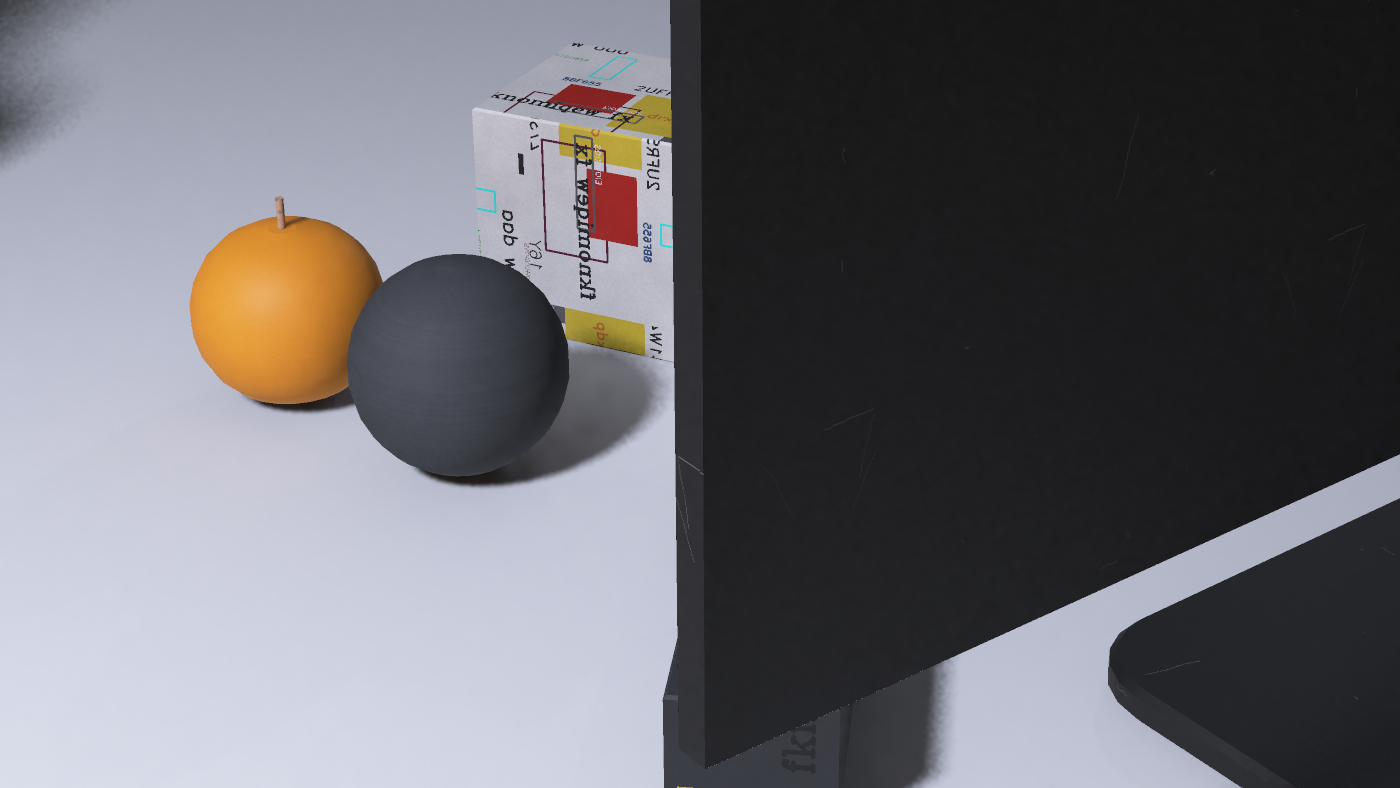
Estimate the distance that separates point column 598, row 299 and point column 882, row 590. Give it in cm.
37.1

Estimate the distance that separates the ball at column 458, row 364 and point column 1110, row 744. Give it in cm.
21.4

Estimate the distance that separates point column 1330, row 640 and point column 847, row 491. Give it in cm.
25.8

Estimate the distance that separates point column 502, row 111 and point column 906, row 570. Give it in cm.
37.9

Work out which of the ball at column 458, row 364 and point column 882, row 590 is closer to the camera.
point column 882, row 590

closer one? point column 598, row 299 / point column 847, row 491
point column 847, row 491

